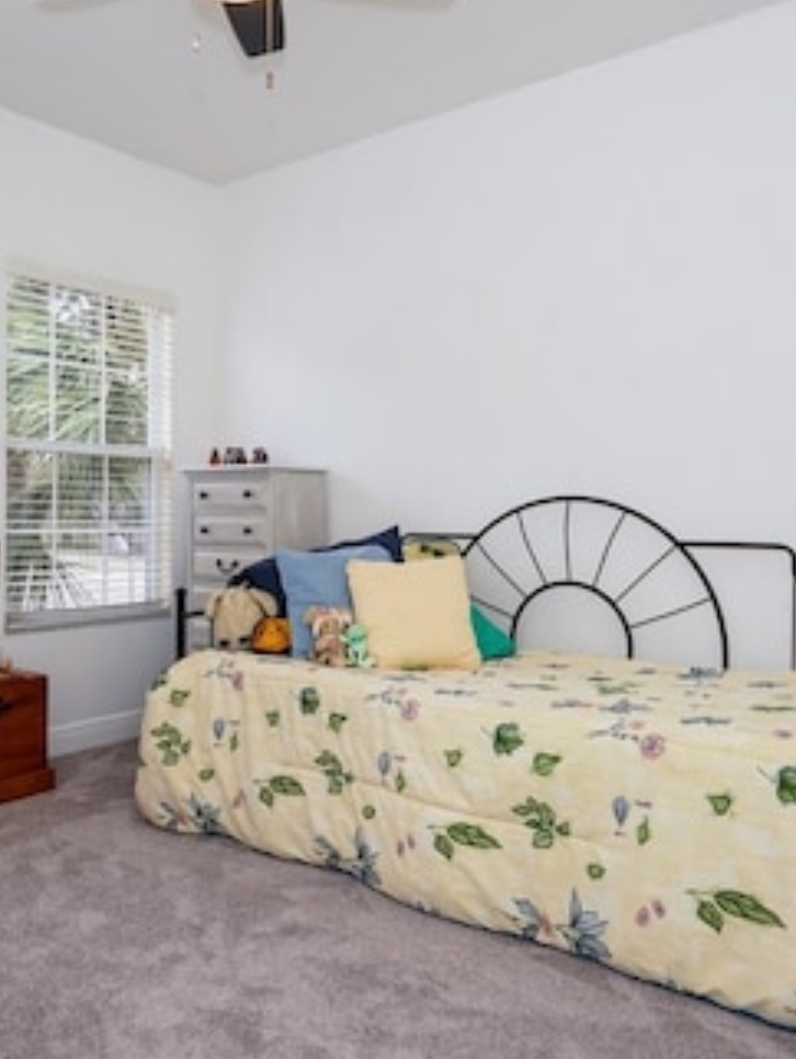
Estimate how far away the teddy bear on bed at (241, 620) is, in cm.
339.3
